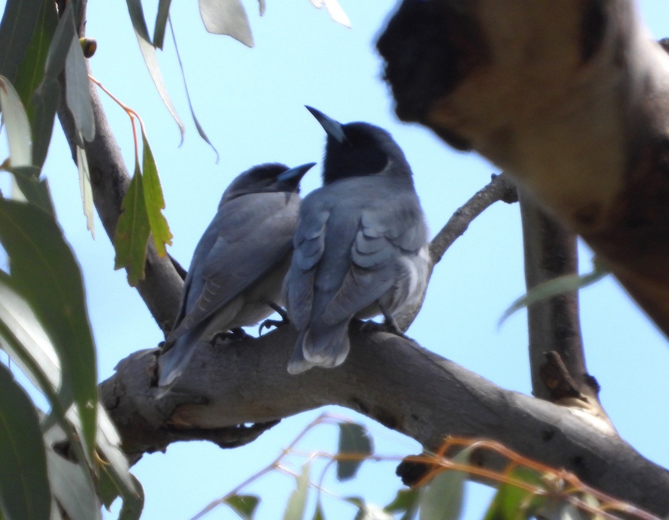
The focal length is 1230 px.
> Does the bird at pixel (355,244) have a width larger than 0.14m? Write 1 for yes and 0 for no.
0
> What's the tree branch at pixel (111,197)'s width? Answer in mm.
Roughly 21mm.
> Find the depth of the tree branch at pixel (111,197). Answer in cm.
Its depth is about 75.2cm.
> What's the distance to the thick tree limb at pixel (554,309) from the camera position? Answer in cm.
Maybe 65.5cm.
